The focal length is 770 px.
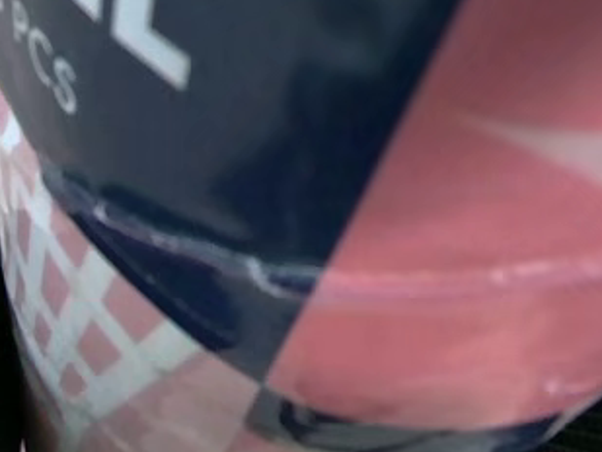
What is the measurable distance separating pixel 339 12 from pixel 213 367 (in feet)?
0.093

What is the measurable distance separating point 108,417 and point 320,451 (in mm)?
17

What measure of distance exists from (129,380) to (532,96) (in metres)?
0.035

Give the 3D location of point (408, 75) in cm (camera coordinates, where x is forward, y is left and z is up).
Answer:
(4.2, -0.6, 0.8)

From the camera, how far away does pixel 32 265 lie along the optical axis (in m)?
0.059

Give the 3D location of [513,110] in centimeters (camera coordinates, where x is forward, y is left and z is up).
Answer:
(4.4, -1.1, 0.6)

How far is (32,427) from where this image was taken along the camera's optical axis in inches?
2.93

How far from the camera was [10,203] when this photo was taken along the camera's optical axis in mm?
59

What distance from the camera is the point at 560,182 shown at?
4.8 cm

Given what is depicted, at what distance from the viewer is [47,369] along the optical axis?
6.4 cm

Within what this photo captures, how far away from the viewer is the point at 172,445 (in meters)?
0.061

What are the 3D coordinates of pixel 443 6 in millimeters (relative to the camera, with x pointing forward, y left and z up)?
(39, -7, 11)

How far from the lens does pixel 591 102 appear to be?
0.044 m

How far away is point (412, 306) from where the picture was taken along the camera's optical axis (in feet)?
0.174

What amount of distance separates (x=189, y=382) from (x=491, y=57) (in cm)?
3.2

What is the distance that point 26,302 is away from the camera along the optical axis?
0.062m

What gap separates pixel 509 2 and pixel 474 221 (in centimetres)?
1.4
